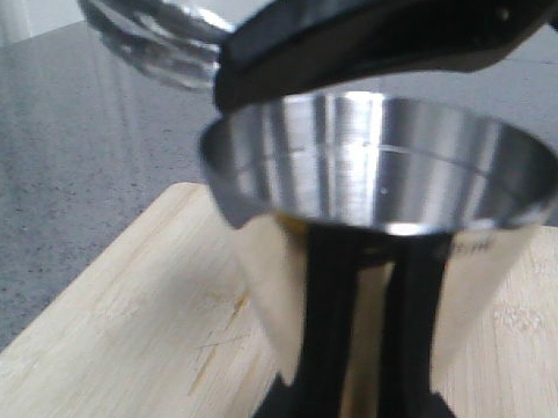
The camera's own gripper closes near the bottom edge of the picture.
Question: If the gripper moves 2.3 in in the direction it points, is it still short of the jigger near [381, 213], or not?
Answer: no

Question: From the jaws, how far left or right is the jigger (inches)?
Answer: 0.3 in right

